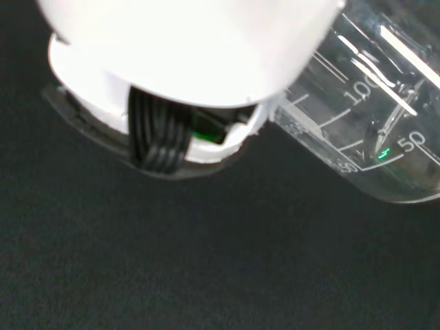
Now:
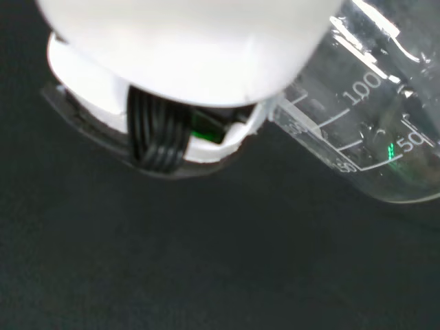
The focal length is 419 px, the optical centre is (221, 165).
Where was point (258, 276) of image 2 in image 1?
[242, 242]
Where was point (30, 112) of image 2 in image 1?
[5, 63]
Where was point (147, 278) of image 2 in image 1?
[133, 243]
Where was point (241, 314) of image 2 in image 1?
[225, 279]
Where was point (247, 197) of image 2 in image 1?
[236, 165]
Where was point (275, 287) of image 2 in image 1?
[258, 253]
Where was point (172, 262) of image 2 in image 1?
[159, 228]
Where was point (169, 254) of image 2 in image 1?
[156, 220]
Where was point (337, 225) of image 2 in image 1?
[320, 194]
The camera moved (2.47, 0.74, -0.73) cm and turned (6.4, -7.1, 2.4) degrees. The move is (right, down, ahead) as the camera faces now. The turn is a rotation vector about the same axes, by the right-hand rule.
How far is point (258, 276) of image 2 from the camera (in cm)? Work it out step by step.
Match in image 1: (242, 242)
Lens distortion: small
Without the rotation = (242, 242) rotated by (-6.4, 7.1, -2.4) degrees = (300, 291)
Disparity in x = 300 - 258 = 42 px
Pixels from centre = 300 - 221 = 79 px
Depth = (focal length * move right - pixels from centre * move ahead) / disparity = (419 * 2.47 - 79 * (-0.73)) / 42 = (1034.93 - (-57.67)) / 42 = 1092.6 / 42 = 26.0 cm
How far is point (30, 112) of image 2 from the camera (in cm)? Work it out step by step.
Match in image 1: (5, 63)
Lens distortion: small
Without the rotation = (5, 63) rotated by (-6.4, 7.1, -2.4) degrees = (68, 123)
Disparity in x = 68 - 30 = 38 px
Pixels from centre = 68 - 221 = -153 px
Depth = (focal length * move right - pixels from centre * move ahead) / disparity = (419 * 2.47 - (-153) * (-0.73)) / 38 = (1034.93 - 111.69) / 38 = 923.24 / 38 = 24.3 cm
